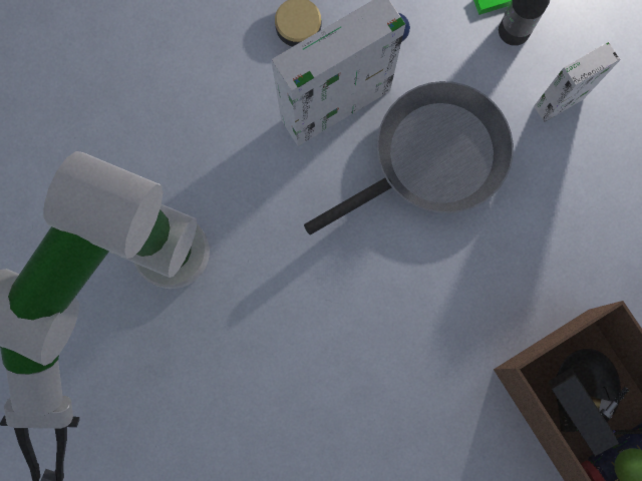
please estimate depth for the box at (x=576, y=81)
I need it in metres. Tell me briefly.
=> The depth is 1.32m.
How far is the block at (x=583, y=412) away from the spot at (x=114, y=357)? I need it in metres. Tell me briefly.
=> Roughly 0.78m in a straight line.
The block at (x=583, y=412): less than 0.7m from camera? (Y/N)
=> N
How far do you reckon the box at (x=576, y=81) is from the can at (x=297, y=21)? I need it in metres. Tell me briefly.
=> About 0.51m apart.
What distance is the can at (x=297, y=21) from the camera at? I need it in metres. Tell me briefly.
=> Estimated at 1.51m.
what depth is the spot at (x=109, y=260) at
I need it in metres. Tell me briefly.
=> It's 1.47m away.
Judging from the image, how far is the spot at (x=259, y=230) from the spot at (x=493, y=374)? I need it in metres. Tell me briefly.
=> 0.48m or so.
